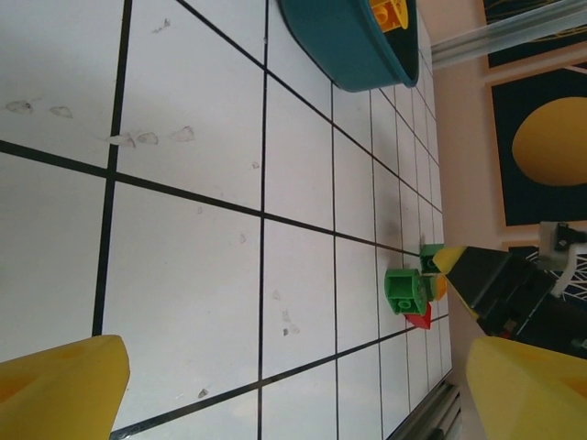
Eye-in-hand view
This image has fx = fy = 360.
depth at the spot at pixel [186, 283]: 17.2 centimeters
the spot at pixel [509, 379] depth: 7.7 centimeters
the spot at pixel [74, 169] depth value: 13.3 centimeters
